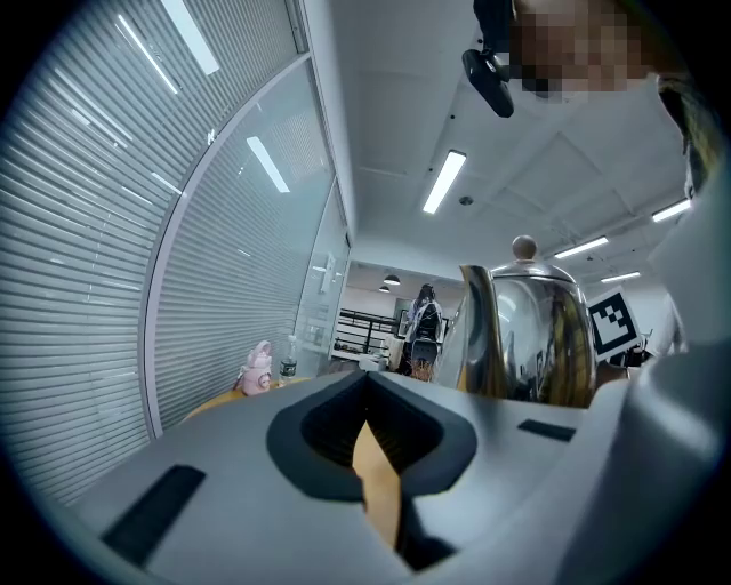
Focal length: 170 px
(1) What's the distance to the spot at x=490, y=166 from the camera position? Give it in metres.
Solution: Roughly 2.13 m
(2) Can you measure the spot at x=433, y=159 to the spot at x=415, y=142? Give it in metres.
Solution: Roughly 0.47 m
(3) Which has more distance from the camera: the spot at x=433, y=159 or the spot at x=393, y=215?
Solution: The spot at x=393, y=215
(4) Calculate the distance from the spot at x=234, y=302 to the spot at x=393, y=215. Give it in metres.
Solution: Roughly 3.98 m
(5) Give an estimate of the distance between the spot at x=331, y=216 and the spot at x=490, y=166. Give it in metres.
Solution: Roughly 2.76 m
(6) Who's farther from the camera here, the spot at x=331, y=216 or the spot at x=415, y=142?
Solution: The spot at x=415, y=142
